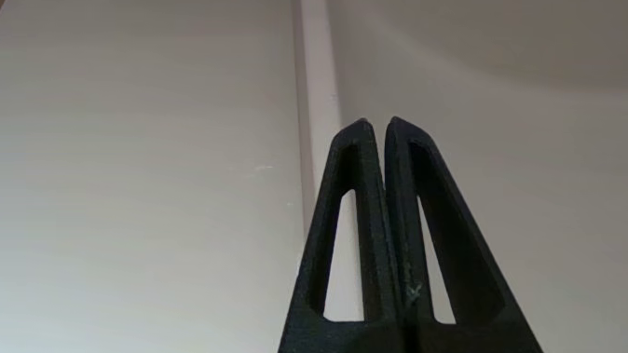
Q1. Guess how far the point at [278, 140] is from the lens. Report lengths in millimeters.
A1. 358 millimeters from the camera.

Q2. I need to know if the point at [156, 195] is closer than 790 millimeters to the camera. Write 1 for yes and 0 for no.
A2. 1

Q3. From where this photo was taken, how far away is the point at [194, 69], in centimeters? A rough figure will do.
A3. Close to 40 centimeters.

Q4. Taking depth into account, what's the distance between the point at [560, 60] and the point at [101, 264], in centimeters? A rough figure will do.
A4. Close to 36 centimeters.

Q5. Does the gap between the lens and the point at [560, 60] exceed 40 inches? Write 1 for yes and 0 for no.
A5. 0

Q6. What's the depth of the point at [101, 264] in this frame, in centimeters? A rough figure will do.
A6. About 30 centimeters.

